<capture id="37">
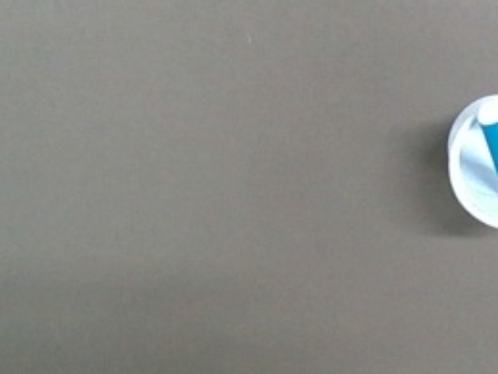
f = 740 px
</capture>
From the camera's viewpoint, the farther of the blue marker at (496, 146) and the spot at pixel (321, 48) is the spot at pixel (321, 48).
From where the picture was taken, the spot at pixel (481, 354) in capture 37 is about 59.1 cm away.
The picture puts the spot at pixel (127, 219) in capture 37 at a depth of 62.5 cm.
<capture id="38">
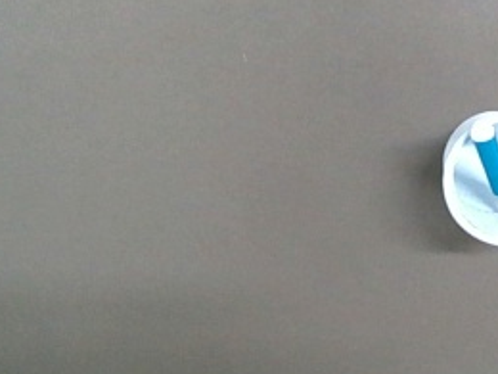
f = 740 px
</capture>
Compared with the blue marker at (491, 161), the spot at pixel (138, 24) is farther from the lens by 11.5 cm.
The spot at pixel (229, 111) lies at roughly 59.9 cm from the camera.
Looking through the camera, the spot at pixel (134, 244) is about 62.8 cm away.
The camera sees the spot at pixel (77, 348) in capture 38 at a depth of 65.0 cm.
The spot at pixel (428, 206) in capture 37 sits 58.0 cm from the camera.
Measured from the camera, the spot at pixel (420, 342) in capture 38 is 59.7 cm away.
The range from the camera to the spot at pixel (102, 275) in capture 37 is 63.7 cm.
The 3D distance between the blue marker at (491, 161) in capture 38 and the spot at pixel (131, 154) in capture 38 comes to 28.8 cm.
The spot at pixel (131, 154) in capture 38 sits 61.8 cm from the camera.
